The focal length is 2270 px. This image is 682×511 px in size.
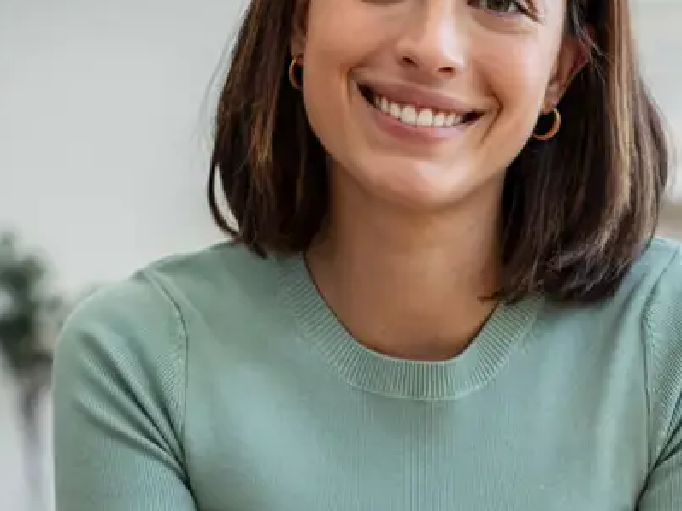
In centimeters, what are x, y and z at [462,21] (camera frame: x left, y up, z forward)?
(-8, 15, 142)

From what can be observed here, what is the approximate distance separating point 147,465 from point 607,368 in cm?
30

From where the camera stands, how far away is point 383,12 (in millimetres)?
1427

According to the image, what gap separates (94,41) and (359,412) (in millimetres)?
3003

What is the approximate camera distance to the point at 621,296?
151 centimetres

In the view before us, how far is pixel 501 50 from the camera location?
1.42 m

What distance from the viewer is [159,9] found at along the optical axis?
172 inches

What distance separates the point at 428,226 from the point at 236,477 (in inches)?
8.6

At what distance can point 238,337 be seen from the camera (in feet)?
4.85

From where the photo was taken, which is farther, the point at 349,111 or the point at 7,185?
the point at 7,185

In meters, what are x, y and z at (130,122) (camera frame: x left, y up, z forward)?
(0.40, 0.25, 4.34)

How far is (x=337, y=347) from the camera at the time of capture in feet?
4.82

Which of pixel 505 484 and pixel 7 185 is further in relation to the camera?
pixel 7 185

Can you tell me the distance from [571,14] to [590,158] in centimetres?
10

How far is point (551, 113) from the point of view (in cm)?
155

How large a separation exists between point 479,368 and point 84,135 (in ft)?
9.69

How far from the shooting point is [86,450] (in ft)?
4.63

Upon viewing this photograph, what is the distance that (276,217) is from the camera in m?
1.54

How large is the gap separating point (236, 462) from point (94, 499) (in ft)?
0.31

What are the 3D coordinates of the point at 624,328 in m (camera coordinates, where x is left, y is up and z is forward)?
(-0.19, -0.05, 1.48)
